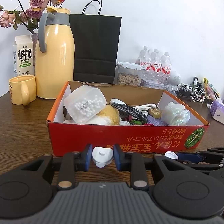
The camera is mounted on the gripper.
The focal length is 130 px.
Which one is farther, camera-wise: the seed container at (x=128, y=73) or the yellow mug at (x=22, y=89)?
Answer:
the seed container
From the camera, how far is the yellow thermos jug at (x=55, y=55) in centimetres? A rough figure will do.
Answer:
34 centimetres
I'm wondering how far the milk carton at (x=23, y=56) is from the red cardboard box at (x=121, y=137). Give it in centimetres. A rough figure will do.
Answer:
47 centimetres
